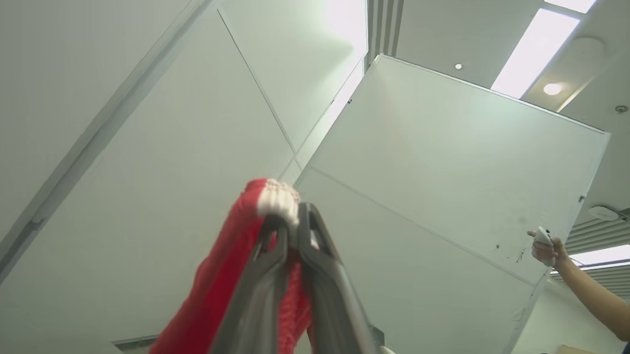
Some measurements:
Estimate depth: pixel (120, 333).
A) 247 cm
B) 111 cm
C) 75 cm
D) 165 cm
B)
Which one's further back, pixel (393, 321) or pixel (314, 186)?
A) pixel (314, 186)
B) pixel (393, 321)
A)
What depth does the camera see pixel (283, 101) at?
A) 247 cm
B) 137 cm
B)
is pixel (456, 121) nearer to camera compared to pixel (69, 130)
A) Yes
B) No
B)
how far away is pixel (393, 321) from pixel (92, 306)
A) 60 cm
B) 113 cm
B)
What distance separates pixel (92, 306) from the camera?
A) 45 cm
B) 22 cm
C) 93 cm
C)
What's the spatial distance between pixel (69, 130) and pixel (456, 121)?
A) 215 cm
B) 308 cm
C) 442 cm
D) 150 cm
D)
